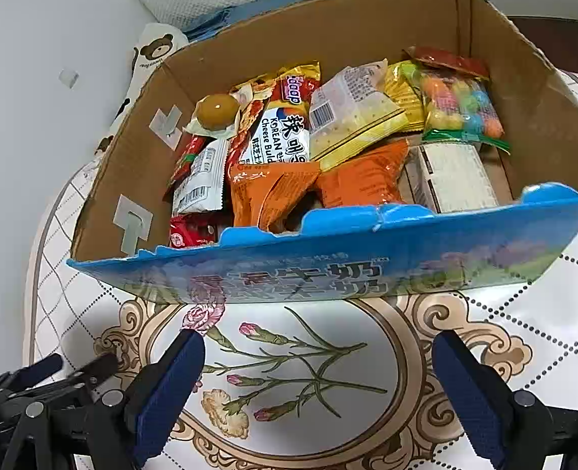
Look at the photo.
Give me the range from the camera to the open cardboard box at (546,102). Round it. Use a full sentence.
The depth of the open cardboard box at (546,102) is 13 cm.

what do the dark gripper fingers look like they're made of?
Black plastic or rubber

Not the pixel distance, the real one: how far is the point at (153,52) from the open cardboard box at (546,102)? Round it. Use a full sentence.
The distance of the point at (153,52) from the open cardboard box at (546,102) is about 150 cm.

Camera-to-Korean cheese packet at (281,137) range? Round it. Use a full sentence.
The distance from the camera to the Korean cheese packet at (281,137) comes out to 28 cm.

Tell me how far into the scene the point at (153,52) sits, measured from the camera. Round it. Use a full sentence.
The point at (153,52) has a depth from the camera of 115 cm.

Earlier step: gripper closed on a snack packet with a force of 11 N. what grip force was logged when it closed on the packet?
11 N

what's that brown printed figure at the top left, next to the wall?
It's a cartoon bear face on a pale background.

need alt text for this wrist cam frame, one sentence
An open box of assorted packaged snacks sits on a patterned cloth in front of a gripper.

